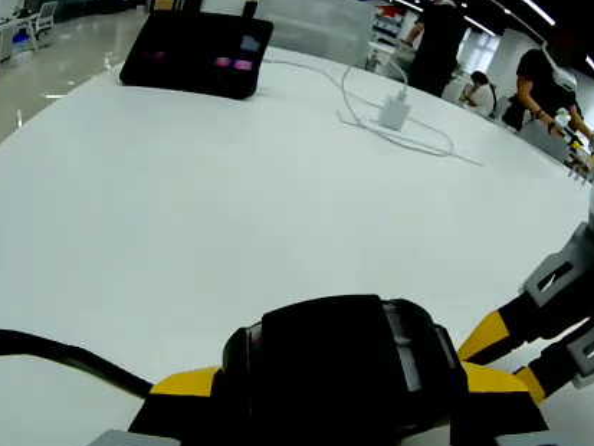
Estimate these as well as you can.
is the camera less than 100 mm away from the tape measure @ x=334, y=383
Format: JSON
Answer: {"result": true}
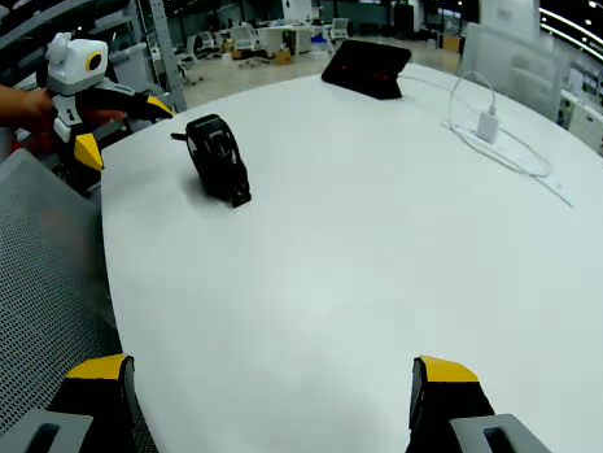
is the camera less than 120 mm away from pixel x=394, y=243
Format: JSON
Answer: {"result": false}
